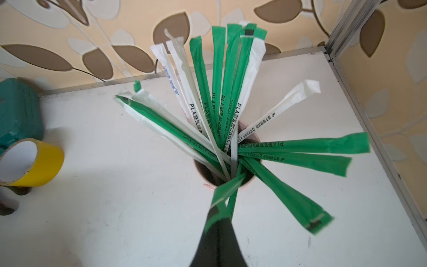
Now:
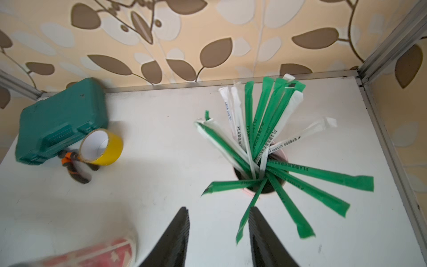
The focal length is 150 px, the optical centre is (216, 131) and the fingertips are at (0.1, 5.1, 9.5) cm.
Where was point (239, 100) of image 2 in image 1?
[179, 59]
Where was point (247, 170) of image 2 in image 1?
[215, 162]
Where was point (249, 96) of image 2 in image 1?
[199, 59]
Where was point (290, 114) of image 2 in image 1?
[253, 77]
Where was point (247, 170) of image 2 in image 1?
[214, 162]
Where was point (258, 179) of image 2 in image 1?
[231, 172]
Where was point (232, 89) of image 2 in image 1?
[168, 45]
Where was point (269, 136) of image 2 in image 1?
[234, 113]
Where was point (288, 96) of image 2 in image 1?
[247, 49]
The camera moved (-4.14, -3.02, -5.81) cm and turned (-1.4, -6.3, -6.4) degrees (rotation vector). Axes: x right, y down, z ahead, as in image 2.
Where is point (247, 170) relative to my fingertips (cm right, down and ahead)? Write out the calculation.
Match in image 1: (215, 162)
Lens distortion: small
Corrected for the turn = (215, 162) rotated by (1.4, 6.3, 6.4) degrees = (228, 159)
Parallax in x = 228 - 247 = -19 px
Pixels from centre = 228 - 216 = 12 px
Depth = (focal length * move right - pixels from centre * move ahead) / parallax = (150 * (-4.14) - 12 * (-5.81)) / (-19) = (-621 - (-69.72)) / (-19) = -551.28 / (-19) = 29.0 cm
Right of the camera ~ 6.1 cm
Down from the camera ~ 7.2 cm
Offset = (right, down, depth) - fingertips = (6.1, 7.2, 29.0) - (0.1, 5.1, 9.5) = (6.0, 2.1, 19.5) cm
Between the fingers? no
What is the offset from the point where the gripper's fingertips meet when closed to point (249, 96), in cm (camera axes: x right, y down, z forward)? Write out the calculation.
Match in image 1: (199, 59)
Lens distortion: small
Corrected for the turn = (199, 59) rotated by (1.4, 6.3, 6.4) degrees = (224, 54)
Parallax in y = 54 - 96 = -42 px
Pixels from centre = 54 - 131 = -77 px
Depth = (focal length * move down - pixels from centre * move ahead) / parallax = (150 * (-3.02) - (-77) * (-5.81)) / (-42) = (-453 - 447.37) / (-42) = -900.37 / (-42) = 21.4 cm
Right of the camera ~ 4.8 cm
Down from the camera ~ -4.6 cm
Offset = (right, down, depth) - fingertips = (4.8, -4.6, 21.4) - (0.1, 5.1, 9.5) = (4.7, -9.7, 11.9) cm
Between the fingers? no
